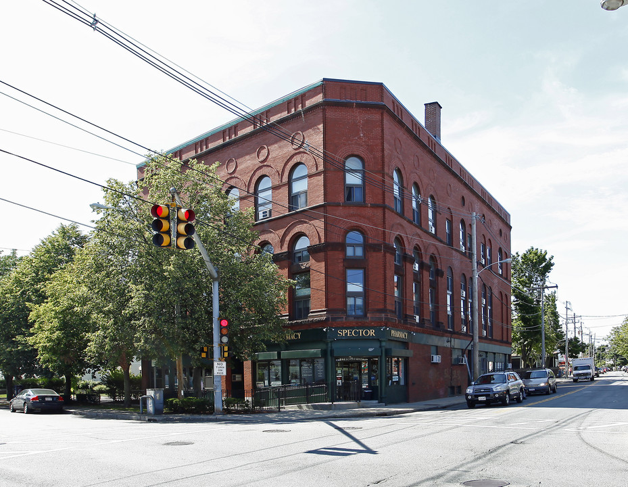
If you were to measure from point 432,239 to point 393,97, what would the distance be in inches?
416

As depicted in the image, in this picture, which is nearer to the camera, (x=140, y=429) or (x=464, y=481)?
(x=464, y=481)

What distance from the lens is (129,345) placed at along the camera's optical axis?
27.0 metres

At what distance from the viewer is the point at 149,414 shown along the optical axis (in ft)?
82.7

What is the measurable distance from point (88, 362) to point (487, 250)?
35.6 metres

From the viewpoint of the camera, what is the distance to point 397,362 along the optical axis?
32406 millimetres

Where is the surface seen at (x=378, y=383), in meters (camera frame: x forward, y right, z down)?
(29.97, 3.37, 7.26)

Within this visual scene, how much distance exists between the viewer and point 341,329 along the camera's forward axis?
2969cm

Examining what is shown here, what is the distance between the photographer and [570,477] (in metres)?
8.93

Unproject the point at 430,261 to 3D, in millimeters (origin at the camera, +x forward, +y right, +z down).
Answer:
(39312, 7976, 1222)

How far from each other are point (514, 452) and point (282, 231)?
2315 cm

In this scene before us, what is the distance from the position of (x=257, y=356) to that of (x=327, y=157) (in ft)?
38.6

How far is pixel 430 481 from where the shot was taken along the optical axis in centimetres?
873

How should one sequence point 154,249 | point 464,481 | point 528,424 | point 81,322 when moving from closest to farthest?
1. point 464,481
2. point 528,424
3. point 154,249
4. point 81,322

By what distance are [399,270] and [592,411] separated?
1342 centimetres

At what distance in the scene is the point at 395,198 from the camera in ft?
111

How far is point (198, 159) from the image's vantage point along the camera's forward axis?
39.9 meters

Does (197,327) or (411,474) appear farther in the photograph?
(197,327)

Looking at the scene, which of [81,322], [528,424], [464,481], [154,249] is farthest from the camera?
[81,322]

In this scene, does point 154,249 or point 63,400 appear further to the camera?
point 63,400

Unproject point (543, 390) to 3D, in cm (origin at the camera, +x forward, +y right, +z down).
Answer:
(3647, 1454, 930)

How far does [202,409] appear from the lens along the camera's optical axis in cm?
2552

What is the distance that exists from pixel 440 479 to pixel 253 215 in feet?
87.6
